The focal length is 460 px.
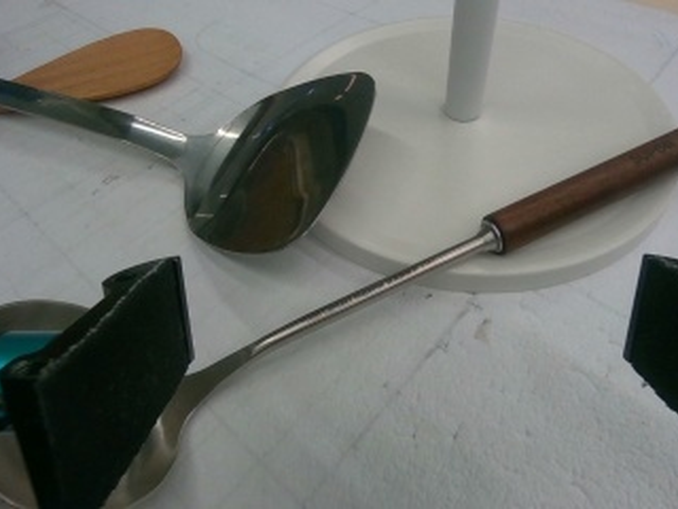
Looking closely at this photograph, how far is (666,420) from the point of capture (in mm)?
147

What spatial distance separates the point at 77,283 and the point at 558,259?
7.92 inches

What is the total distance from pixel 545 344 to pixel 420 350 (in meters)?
0.046

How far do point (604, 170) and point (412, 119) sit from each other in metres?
0.098

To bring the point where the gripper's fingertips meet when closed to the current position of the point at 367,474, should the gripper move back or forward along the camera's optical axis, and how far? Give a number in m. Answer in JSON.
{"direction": "forward", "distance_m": 0.034}

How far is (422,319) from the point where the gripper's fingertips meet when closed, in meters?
0.072

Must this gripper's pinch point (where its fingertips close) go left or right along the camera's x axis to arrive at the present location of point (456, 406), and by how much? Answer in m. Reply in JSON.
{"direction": "right", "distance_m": 0.027}

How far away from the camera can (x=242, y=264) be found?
0.203m

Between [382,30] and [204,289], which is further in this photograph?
[382,30]

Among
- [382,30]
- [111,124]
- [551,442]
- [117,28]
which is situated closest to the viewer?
[551,442]

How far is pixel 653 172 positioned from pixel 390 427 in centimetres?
14.4

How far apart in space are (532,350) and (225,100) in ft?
0.725

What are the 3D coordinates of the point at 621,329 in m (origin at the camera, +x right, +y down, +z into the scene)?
(0.106, 0.028, 0.168)

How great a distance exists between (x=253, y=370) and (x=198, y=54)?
0.241 meters

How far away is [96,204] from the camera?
0.765 feet

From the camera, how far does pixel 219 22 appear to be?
34.6cm

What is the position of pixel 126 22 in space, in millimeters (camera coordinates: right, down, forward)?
(-162, -177, 356)

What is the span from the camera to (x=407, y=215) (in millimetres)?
198

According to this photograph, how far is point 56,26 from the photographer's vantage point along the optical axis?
14.15 inches

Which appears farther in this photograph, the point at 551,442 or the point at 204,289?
the point at 204,289

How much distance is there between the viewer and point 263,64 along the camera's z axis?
303 mm

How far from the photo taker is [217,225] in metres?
0.197

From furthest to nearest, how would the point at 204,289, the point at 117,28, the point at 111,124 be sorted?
the point at 117,28, the point at 111,124, the point at 204,289

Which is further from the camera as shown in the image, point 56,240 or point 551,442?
point 56,240

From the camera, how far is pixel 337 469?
148 millimetres

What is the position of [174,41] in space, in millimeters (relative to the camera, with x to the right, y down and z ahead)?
(-110, -144, 314)

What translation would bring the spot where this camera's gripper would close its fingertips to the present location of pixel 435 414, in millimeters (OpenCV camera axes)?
(19, 48, 44)
